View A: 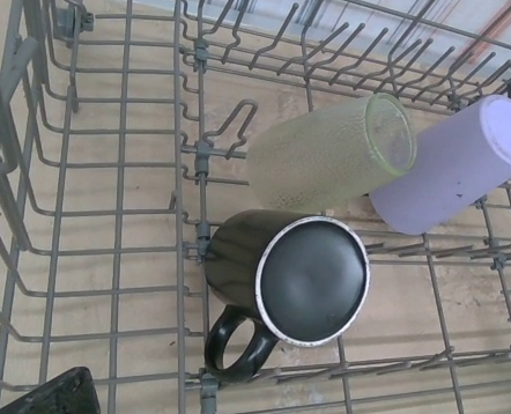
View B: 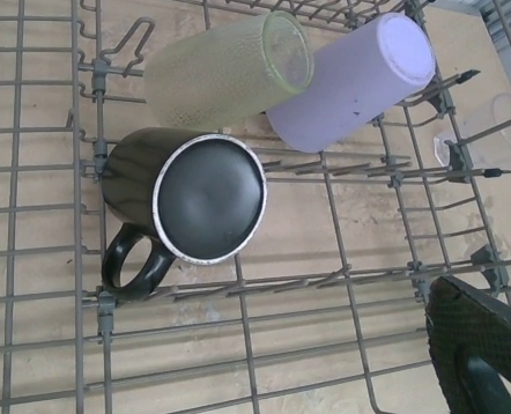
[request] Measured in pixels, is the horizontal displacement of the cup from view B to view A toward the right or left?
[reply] right
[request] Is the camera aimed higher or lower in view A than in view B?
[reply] higher
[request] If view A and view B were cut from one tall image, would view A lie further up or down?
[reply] up
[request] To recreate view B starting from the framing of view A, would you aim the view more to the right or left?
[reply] right
